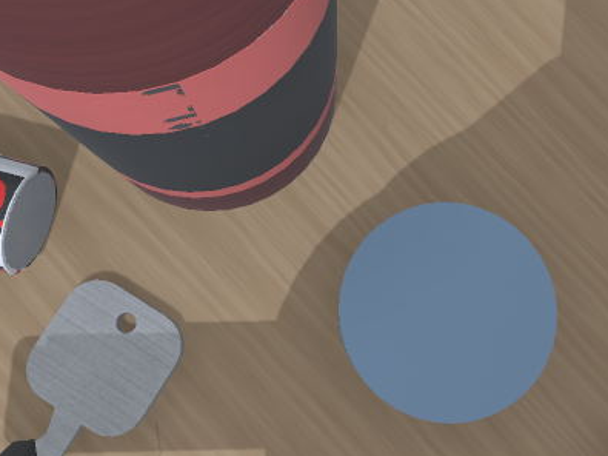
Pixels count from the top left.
How far away from the viewer does the cap located at (447, 313) sit? Measure in centimetres.
About 14.4 cm.
Not the pixel distance, the real one: how far is the key located at (96, 373) from the cap located at (447, 313)? Measure in centimetres.
About 6.8 cm.
Distance of the spot at pixel (459, 228) relative to the spot at pixel (344, 287)? Measure in centimetres.
About 2.4 cm.
what depth is the key located at (96, 373) at
Measure in centimetres.
About 15.3 cm.
Tell me the distance from the viewpoint to the spot at pixel (302, 216). Measure in centimetres.
About 15.9 cm.
